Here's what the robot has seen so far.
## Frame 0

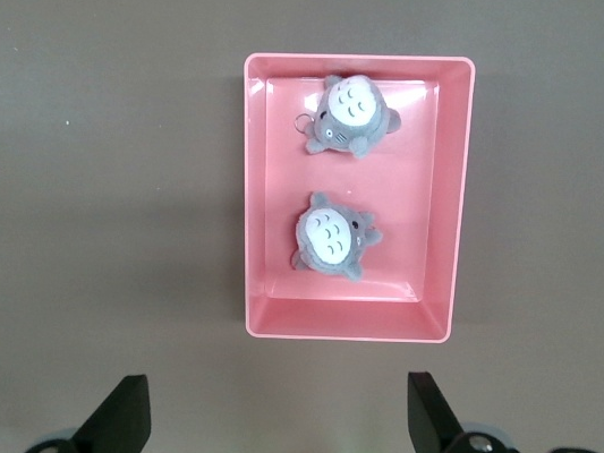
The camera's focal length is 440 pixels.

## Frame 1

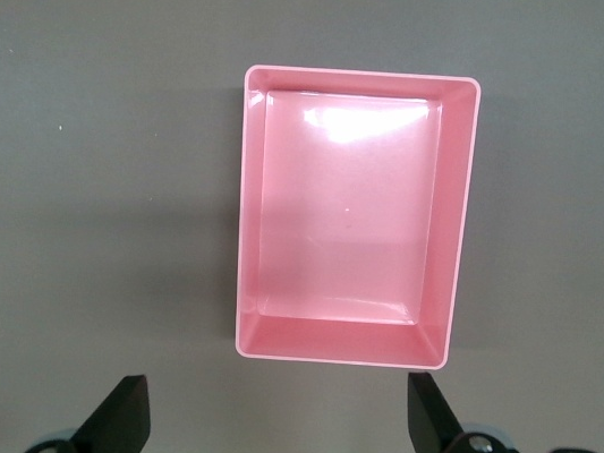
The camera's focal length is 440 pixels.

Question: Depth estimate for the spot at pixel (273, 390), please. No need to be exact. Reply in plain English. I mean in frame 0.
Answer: Estimated at 65 centimeters.

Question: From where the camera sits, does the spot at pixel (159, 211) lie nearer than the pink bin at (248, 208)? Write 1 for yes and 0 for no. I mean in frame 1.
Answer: 0

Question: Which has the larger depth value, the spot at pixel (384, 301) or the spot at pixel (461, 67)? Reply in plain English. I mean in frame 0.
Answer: I'd go with the spot at pixel (384, 301).

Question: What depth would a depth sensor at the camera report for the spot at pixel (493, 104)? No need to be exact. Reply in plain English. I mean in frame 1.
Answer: Close to 53 centimeters.

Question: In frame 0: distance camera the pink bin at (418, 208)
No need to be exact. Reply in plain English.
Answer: Approximately 58 centimeters.

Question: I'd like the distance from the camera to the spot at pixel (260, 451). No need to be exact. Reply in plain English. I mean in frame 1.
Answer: It's about 64 centimeters away.

